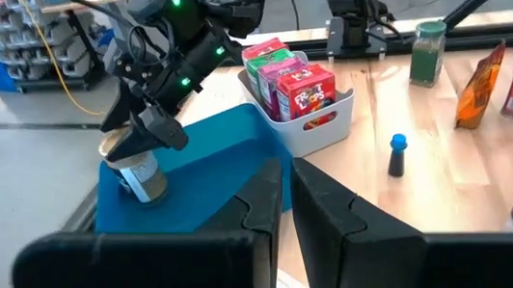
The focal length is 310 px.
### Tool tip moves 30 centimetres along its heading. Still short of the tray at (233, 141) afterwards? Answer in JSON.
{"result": true}

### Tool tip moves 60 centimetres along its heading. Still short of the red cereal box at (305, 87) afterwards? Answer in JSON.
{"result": false}

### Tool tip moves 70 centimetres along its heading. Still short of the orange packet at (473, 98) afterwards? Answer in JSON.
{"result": false}

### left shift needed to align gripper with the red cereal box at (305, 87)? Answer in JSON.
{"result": false}

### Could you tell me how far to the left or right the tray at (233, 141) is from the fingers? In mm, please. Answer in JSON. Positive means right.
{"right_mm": -52}

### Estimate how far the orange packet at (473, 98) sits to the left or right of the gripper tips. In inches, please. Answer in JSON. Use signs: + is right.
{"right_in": 11.5}

